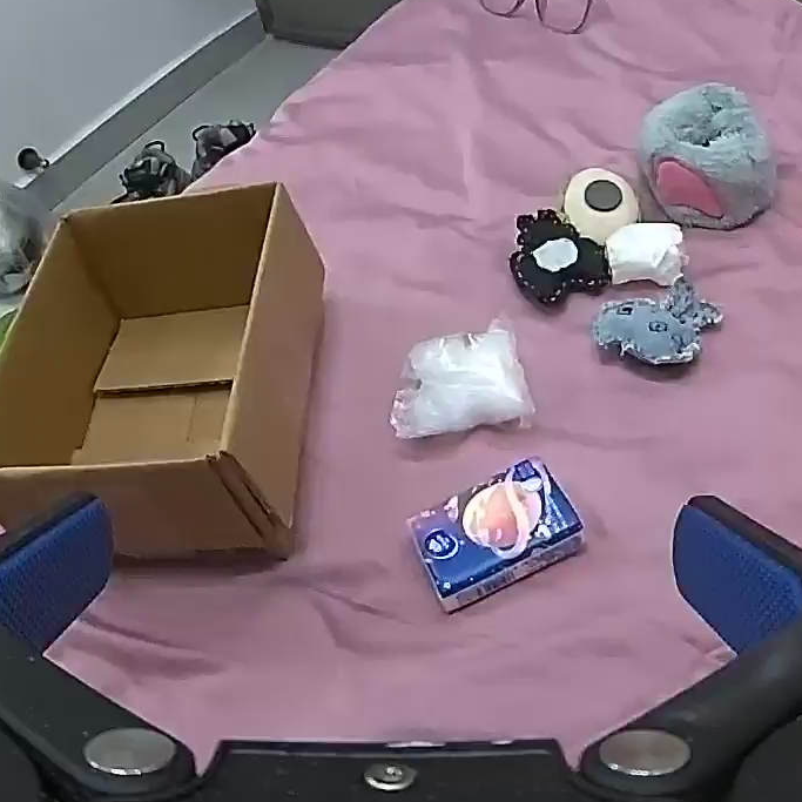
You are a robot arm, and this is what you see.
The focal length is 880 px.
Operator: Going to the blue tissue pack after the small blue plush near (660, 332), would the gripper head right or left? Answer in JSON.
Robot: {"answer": "left"}
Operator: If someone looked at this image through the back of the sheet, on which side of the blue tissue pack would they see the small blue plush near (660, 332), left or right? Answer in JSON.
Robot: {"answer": "left"}
